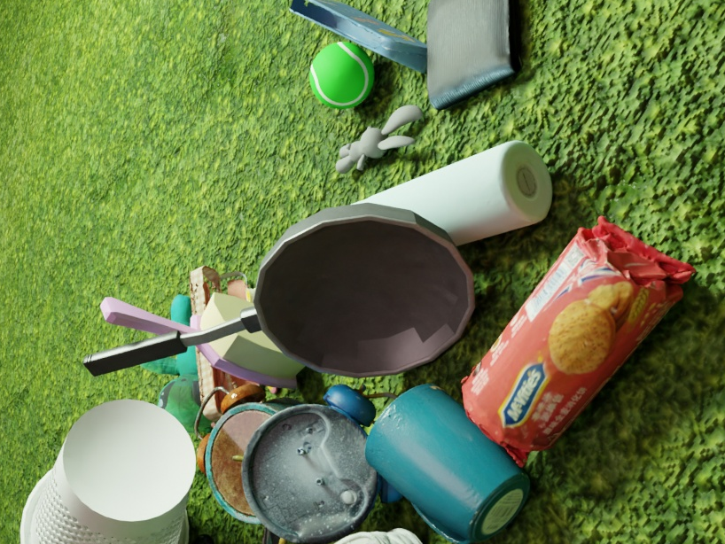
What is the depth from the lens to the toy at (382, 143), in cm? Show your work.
Edges: (335, 168), (423, 114)
Actual size parallel to the image plane ≈ 10.0 cm
Size in the image = √((423 - 335)² + (168 - 114)²) = 103 px
Focal length ≈ 810 px
Distance from the camera = focal length · actual size / size in the image = 810 · 10.0 / 103 = 78.6 cm
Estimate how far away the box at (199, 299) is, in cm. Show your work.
Edges: (204, 265), (214, 420)
Actual size parallel to the image plane ≈ 17.5 cm
Size in the image = √((214 - 204)² + (420 - 265)²) = 155 px
Distance from the camera = focal length · actual size / size in the image = 810 · 17.5 / 155 = 91.5 cm
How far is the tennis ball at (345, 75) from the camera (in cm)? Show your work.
Edges: (341, 41), (341, 108)
Actual size parallel to the image plane ≈ 6.8 cm
Size in the image = 108 - 41 = 67 px
Distance from the camera = focal length · actual size / size in the image = 810 · 6.8 / 67 = 82.2 cm
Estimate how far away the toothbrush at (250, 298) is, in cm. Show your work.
Edges: (246, 287), (274, 393)
Actual size parallel to the image plane ≈ 12.3 cm
Size in the image = √((274 - 246)² + (393 - 287)²) = 110 px
Distance from the camera = focal length · actual size / size in the image = 810 · 12.3 / 110 = 90.6 cm
